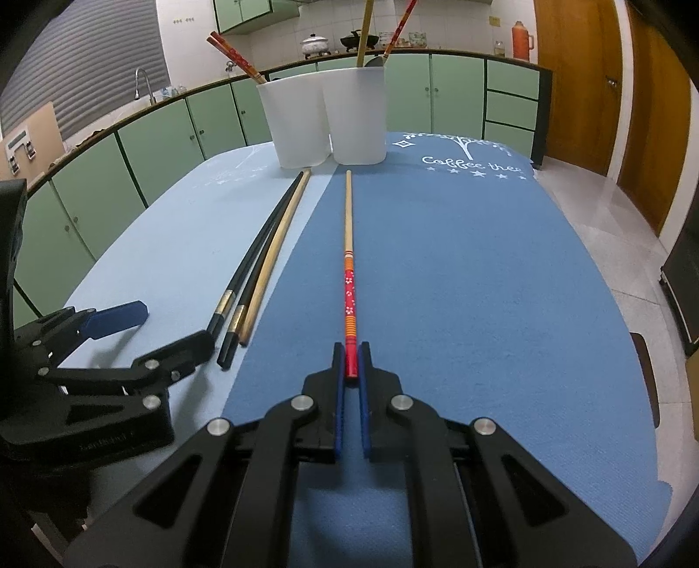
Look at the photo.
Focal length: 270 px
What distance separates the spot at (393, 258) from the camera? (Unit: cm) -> 17.7 cm
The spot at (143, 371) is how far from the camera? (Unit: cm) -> 8.1 cm
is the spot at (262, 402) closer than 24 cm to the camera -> yes
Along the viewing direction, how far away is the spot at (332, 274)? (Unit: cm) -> 17.3 cm
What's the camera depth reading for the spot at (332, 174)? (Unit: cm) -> 28.7 cm
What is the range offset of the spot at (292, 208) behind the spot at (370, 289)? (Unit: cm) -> 7.3 cm
